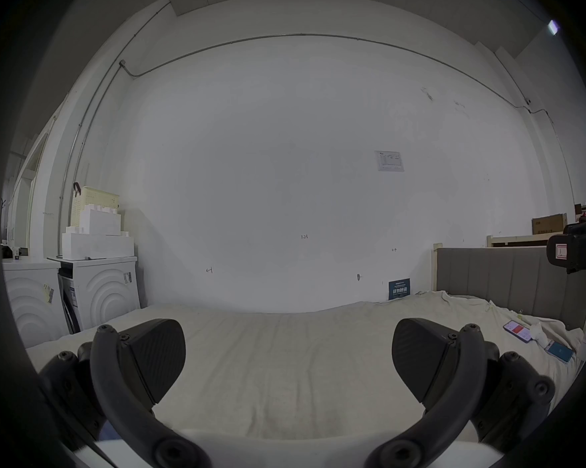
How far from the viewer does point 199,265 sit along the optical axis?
3.847ft

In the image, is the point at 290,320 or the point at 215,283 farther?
the point at 215,283

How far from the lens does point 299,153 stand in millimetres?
1198

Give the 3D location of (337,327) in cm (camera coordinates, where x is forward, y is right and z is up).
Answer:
(80.0, 20.8, -44.1)

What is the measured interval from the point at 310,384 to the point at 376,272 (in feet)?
2.938

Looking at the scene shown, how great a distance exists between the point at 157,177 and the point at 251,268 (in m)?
1.061

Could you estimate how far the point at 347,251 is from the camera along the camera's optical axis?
45.78 inches

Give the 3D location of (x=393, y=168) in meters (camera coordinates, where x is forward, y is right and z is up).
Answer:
(1.187, 0.730, 0.465)

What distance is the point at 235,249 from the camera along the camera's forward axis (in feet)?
3.851

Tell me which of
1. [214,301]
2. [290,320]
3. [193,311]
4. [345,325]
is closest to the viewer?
[345,325]

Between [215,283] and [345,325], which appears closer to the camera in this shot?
[345,325]

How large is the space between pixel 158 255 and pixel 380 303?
158.2 cm

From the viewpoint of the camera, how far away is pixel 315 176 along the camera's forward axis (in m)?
1.190

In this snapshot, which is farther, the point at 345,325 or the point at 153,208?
the point at 153,208

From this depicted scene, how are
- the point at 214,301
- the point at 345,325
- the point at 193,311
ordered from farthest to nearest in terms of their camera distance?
the point at 214,301, the point at 193,311, the point at 345,325

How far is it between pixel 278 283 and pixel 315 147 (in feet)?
3.082

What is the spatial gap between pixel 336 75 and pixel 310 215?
4.254 feet

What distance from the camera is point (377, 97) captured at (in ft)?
3.987

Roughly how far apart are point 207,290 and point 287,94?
1584 mm

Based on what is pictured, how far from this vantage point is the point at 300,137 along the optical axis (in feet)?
3.946

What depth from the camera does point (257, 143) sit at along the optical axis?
1205mm

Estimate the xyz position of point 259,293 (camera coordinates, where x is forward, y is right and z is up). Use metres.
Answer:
(1.151, -0.213, -0.380)

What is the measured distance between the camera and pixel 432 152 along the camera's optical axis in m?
1.188
